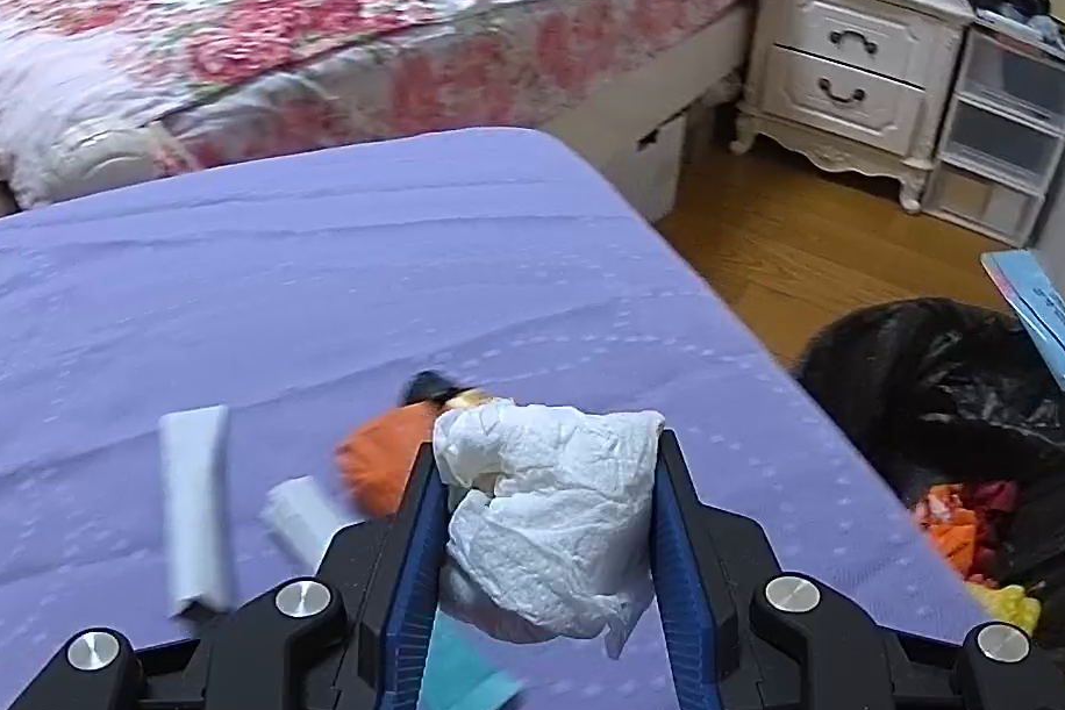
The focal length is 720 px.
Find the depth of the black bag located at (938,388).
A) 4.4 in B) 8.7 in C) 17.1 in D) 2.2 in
C
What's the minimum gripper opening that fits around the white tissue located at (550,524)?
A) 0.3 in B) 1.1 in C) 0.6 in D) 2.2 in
B
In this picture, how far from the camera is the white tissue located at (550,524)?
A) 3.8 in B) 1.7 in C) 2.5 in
A
